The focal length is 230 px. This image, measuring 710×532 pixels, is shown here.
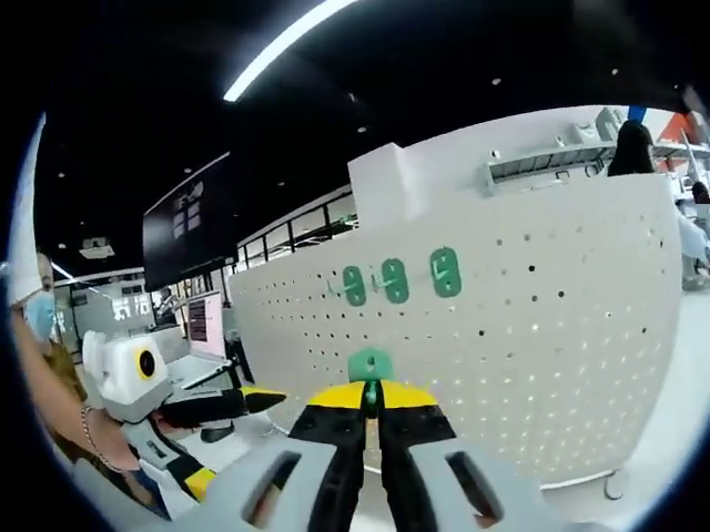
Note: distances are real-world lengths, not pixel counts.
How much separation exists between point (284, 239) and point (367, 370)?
16.133 ft

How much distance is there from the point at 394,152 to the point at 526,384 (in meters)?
2.93

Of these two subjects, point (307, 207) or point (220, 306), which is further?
point (307, 207)

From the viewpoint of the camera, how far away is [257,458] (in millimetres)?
44

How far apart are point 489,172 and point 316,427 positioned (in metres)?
2.20

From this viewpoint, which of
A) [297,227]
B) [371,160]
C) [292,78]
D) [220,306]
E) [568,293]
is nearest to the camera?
[568,293]

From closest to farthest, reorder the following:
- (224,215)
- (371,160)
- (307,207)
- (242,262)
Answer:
(224,215)
(371,160)
(307,207)
(242,262)

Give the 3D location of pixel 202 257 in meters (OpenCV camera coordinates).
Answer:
(-0.506, -0.044, 0.587)

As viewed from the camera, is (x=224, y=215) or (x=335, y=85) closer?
(x=224, y=215)

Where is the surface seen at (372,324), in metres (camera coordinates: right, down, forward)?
(0.005, 0.057, 0.253)

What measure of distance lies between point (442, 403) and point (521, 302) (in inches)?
5.40

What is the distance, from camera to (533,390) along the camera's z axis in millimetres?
163

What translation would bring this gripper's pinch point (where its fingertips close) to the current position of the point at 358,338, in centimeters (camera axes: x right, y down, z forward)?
(-2.2, 2.3, 13.9)

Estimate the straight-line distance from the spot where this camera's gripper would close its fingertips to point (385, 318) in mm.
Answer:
116

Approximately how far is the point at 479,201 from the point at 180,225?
866 millimetres

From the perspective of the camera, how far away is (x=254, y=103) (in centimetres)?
174.4

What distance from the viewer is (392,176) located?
267.1 cm

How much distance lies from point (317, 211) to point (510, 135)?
3.36 metres

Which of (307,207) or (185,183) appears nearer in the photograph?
(185,183)

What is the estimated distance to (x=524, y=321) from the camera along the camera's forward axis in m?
0.17

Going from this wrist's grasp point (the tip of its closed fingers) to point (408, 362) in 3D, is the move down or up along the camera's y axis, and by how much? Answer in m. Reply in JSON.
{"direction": "down", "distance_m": 0.042}

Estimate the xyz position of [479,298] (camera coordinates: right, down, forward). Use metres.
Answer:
(0.098, 0.024, 0.189)

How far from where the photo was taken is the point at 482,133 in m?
2.13

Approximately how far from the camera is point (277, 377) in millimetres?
385

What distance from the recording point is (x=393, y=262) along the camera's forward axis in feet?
0.76

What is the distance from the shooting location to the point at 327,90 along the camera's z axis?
1.82 metres

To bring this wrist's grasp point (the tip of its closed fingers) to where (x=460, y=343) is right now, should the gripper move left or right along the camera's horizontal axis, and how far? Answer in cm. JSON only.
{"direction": "right", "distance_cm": 7.6}
